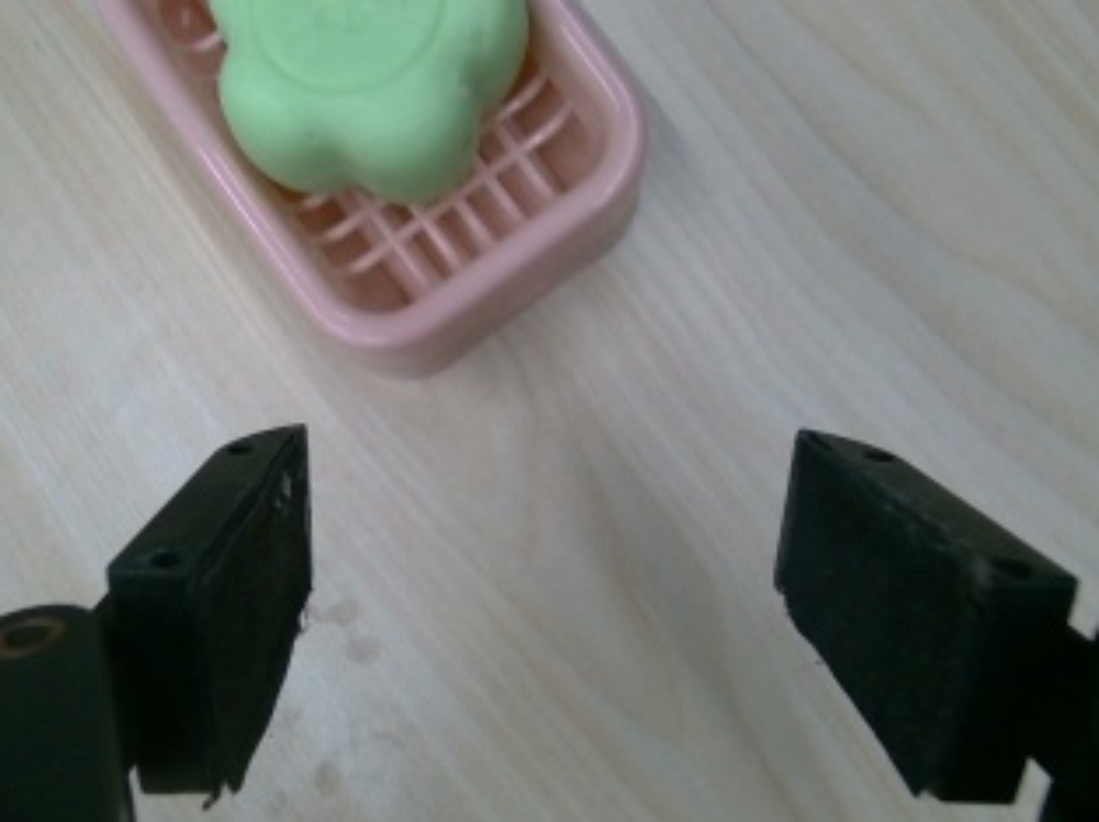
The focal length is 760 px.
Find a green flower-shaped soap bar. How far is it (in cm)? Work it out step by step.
Pixel: (362, 78)
Endpoints: (222, 101), (498, 101)
Size in pixels = 498 - 222 = 276 px
Real size ≈ 5.4 cm
Distance from the camera = focal length * real size / size in pixels = 760 * 5.4 / 276 = 14.9 cm
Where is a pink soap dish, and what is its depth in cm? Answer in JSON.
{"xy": [407, 278], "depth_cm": 17.6}
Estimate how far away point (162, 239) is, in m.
0.199
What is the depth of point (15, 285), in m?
0.202
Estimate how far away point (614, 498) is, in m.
0.183
